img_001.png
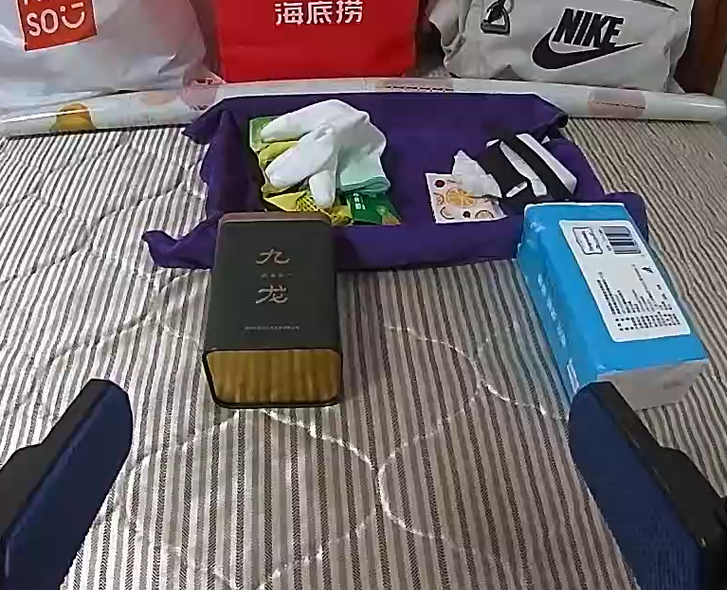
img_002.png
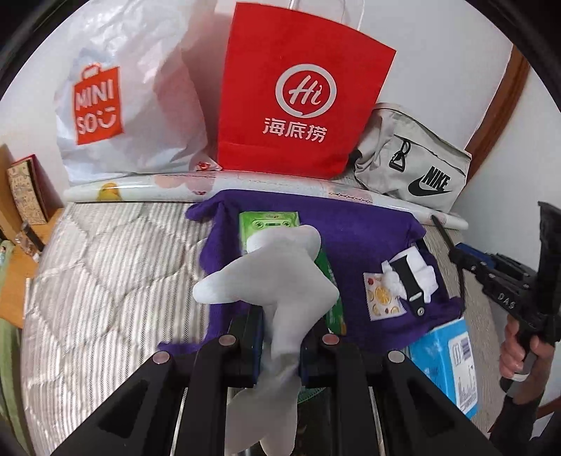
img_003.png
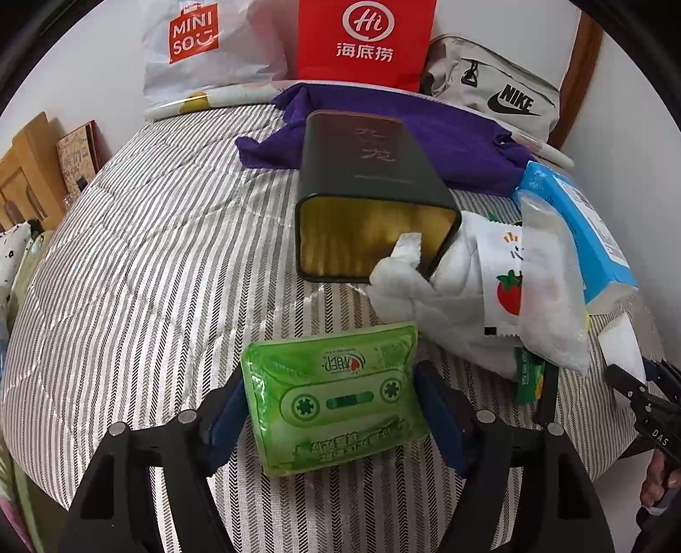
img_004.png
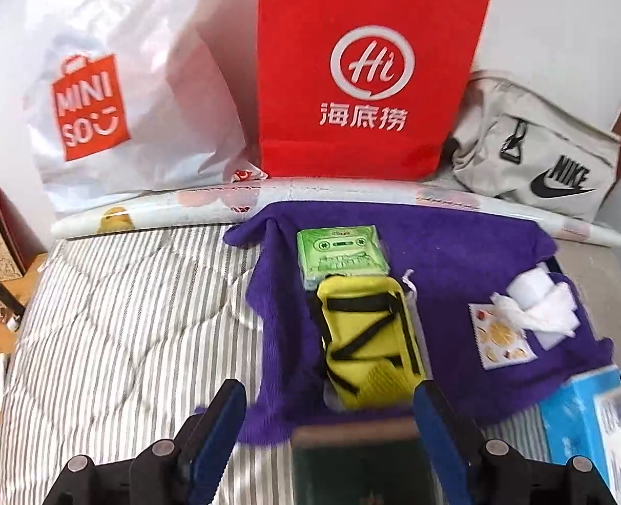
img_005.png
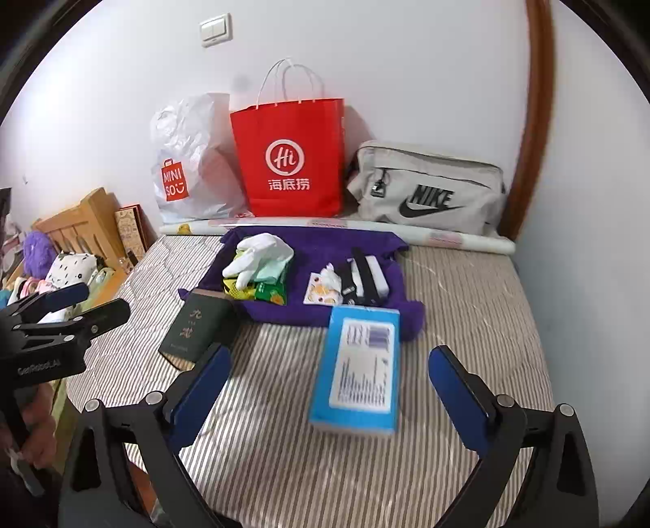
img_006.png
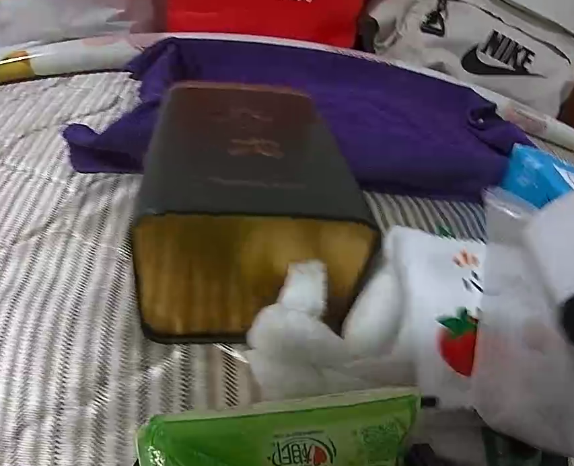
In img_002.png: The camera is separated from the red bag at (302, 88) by 0.23 m.
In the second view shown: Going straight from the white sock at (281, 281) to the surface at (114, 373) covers 0.20 m.
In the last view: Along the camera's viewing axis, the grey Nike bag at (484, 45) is 0.46 m out.
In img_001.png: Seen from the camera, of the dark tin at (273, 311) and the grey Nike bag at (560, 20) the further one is the grey Nike bag.
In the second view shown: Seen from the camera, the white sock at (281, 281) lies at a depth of 0.11 m.
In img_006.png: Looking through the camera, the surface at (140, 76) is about 0.36 m away.
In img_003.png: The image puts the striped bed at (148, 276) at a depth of 0.14 m.
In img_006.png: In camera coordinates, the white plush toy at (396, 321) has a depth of 0.13 m.
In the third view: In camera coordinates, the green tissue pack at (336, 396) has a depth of 0.08 m.
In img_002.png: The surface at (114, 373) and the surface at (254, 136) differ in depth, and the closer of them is the surface at (114, 373).
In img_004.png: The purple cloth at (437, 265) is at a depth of 0.30 m.
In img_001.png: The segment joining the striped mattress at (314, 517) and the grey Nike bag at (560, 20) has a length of 0.56 m.
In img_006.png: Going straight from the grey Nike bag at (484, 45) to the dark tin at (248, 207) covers 0.50 m.
